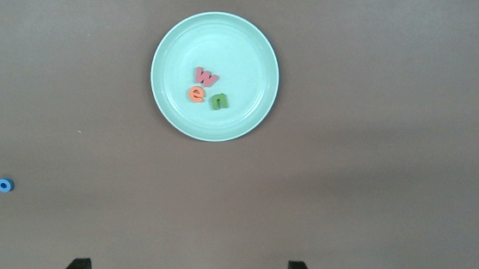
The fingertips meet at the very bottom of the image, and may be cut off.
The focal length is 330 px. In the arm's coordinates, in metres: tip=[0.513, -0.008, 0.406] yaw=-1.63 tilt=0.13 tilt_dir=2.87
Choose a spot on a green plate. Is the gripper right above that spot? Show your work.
Green plate: at (238, 43)
Spot straight below the gripper: (212, 125)
Offset right in the picture ≈ 0.042 m
Offset up in the picture ≈ 0.129 m
Picture right, in the arm's axes = (cos(yaw), sin(yaw)) = (cos(-1.63), sin(-1.63)) = (-0.059, -0.998)
Picture up, in the arm's axes = (-sin(yaw), cos(yaw)) = (0.998, -0.059)
Move = offset right × picture right + offset up × picture up = 0.042 × (-0.059, -0.998) + 0.129 × (0.998, -0.059) = (0.126, -0.050) m
New position = tip + move = (0.513, -0.008) + (0.126, -0.050) = (0.639, -0.058) m
Length of the move = √(0.126² + (-0.050)²) = 0.136 m
Lined up (within 0.02 m)? 0.136 ≥ 0.02, so no
